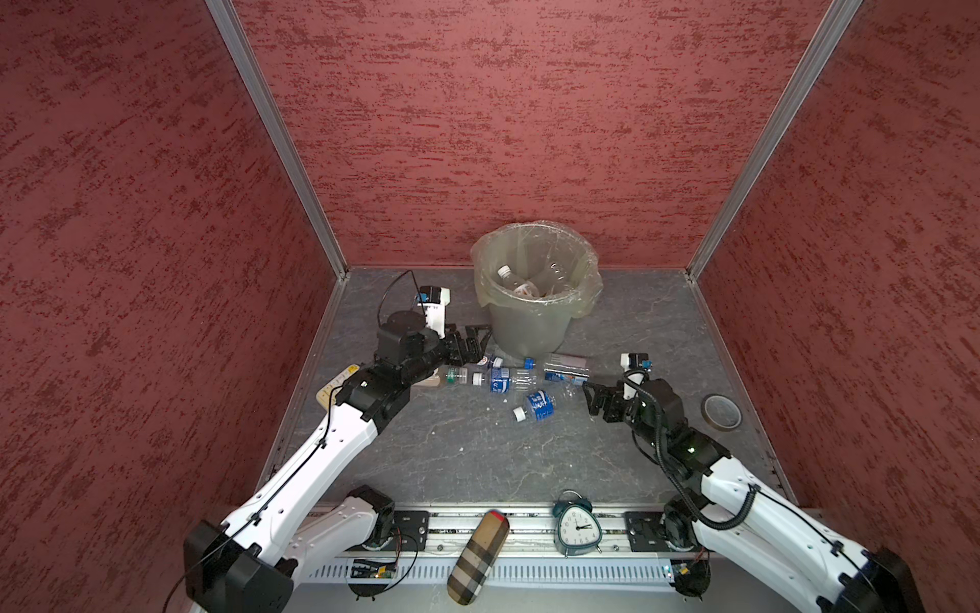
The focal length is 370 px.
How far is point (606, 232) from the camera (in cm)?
114.7
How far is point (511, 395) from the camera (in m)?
0.954
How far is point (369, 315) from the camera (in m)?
1.123
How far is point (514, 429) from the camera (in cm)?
90.1
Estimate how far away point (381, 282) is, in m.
1.211
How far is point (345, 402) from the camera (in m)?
0.514
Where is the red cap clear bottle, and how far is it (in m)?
(553, 278), 0.965 m
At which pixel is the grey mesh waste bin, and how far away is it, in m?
(533, 279), 1.030 m
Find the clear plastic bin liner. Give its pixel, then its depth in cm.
(534, 260), 101.4 cm
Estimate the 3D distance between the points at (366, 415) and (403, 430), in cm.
42.8
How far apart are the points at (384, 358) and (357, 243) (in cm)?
77.0
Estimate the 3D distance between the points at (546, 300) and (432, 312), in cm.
25.5
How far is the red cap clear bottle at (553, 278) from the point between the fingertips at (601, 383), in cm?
29.3
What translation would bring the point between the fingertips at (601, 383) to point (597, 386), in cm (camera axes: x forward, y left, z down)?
-9.6, 3.2, -1.3
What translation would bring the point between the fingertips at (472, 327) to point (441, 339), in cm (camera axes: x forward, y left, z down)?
-9.6, 4.6, 1.6
